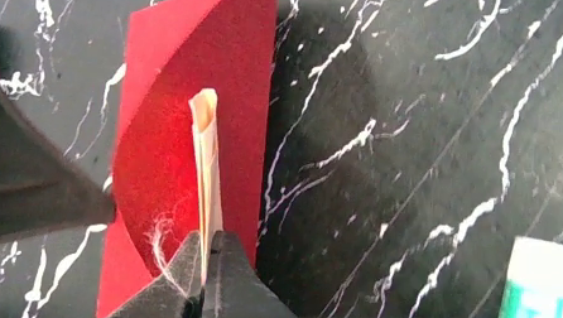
Input: Need the farther of the point at 17,62 and the point at 410,196 from the camera.
Output: point at 17,62
Input: So how much further back is the point at 29,33 than the point at 227,236, then in cm? Digits only.
Output: 19.5
Input: Along the optical axis, what's the offset from the point at 230,85 to the point at 301,78 in cm? Digits only.
Output: 4.4
Input: Between the point at 301,78 and the point at 230,85, how far is it in cm? Digits only.
Output: 5.1
